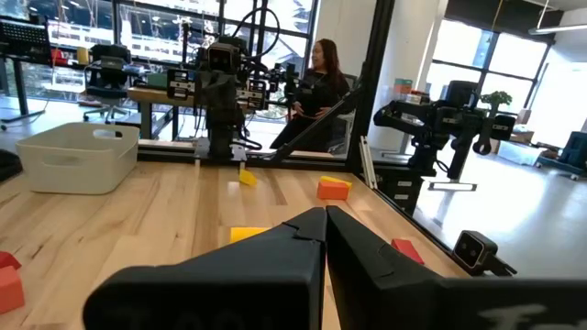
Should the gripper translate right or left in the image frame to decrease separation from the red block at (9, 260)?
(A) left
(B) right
A

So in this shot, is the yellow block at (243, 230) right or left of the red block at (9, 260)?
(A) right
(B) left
A

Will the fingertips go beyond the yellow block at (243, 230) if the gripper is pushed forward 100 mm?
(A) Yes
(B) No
B

